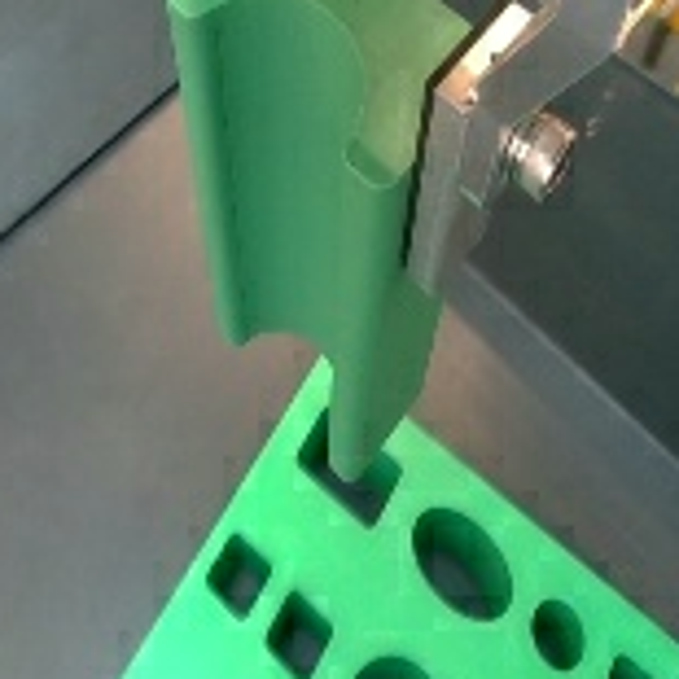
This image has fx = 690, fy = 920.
[INFO] closest between the spot at (x=124, y=225) and the spot at (x=164, y=449): the spot at (x=164, y=449)
[INFO] closest between the spot at (x=98, y=418) and the spot at (x=545, y=54): the spot at (x=545, y=54)
[INFO] closest between the spot at (x=348, y=497) and the spot at (x=269, y=155): the spot at (x=269, y=155)
[INFO] range to the spot at (x=72, y=558): 416mm
[INFO] 3D dist the spot at (x=545, y=54) to the spot at (x=269, y=155): 79mm
[INFO] the spot at (x=124, y=225) / the spot at (x=98, y=418) distance: 123mm
[INFO] distance from the spot at (x=348, y=497) to the spot at (x=164, y=449): 123mm
